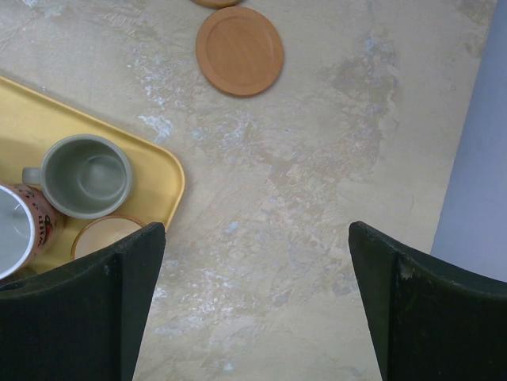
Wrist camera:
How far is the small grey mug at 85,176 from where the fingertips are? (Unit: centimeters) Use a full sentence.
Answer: Distance from the claw tips to the small grey mug at 85,176 is estimated at 20.8 centimeters.
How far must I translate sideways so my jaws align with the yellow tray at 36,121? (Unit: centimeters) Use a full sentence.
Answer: The horizontal offset in the image from the tool tip to the yellow tray at 36,121 is 20.0 centimeters left.
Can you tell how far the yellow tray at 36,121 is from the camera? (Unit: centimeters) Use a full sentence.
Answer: The distance from the camera to the yellow tray at 36,121 comes out to 27.8 centimeters.
